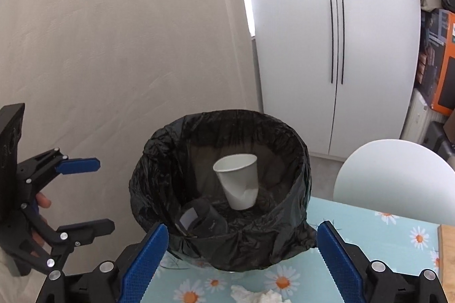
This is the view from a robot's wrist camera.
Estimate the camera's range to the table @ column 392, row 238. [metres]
Approx. 0.308 m

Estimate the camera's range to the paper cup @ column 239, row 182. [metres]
Approx. 0.365 m

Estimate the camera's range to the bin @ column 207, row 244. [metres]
Approx. 0.192 m

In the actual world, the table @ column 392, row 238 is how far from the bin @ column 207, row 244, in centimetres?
Approx. 35.6 cm

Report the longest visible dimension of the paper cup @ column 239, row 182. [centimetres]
Approx. 10.7 cm

